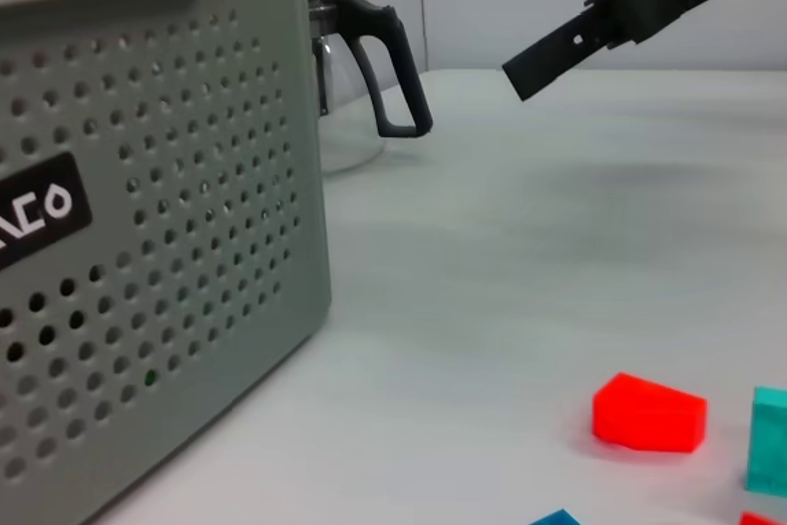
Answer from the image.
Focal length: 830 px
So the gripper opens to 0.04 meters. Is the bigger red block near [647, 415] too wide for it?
no

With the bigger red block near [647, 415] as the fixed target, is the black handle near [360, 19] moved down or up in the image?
down

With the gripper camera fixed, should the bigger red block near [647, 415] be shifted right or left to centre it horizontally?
left

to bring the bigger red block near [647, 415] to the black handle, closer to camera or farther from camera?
farther

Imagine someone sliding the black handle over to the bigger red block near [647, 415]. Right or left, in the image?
right

